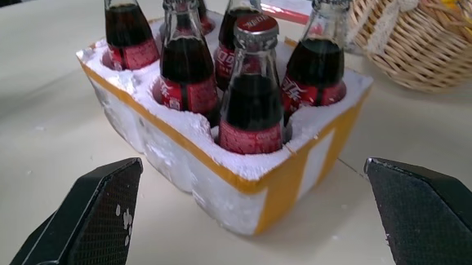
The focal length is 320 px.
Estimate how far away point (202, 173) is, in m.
0.259
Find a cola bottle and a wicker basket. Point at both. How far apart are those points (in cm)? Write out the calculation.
Cola bottle: pixel (251, 123), depth ≈ 22.3 cm
Wicker basket: pixel (425, 56), depth ≈ 38.3 cm
Difference in the image plane ≈ 25.0 cm
Depth difference = 38.3 - 22.3 = 16.0 cm
Distance = √(difference in the image plane² + depth difference²) = √(25.0² + 16.0²) = 29.7 cm
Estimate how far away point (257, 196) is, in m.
0.229
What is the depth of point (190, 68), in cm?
26.4
